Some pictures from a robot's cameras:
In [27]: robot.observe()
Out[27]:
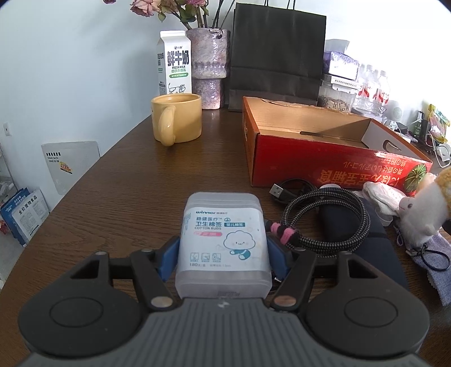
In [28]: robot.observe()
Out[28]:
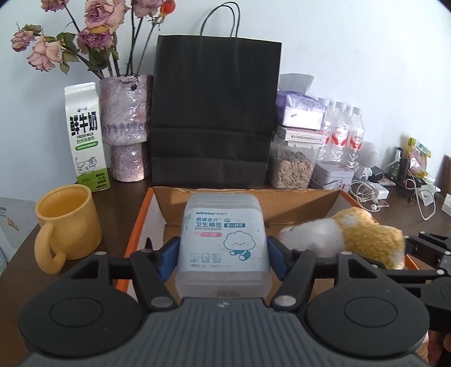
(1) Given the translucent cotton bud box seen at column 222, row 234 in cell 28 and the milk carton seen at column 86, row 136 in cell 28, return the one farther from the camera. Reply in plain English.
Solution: As for the translucent cotton bud box seen at column 222, row 234 in cell 28 and the milk carton seen at column 86, row 136 in cell 28, the farther away is the milk carton.
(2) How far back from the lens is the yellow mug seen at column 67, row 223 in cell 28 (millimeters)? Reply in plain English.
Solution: From where the picture was taken, the yellow mug seen at column 67, row 223 in cell 28 is about 209 millimetres away.
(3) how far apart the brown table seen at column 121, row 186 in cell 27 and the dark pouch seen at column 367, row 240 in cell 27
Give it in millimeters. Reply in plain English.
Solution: From the brown table seen at column 121, row 186 in cell 27 to the dark pouch seen at column 367, row 240 in cell 27 it is 289 millimetres.
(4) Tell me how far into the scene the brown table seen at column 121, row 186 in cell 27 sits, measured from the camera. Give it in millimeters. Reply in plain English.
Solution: The depth of the brown table seen at column 121, row 186 in cell 27 is 258 millimetres.
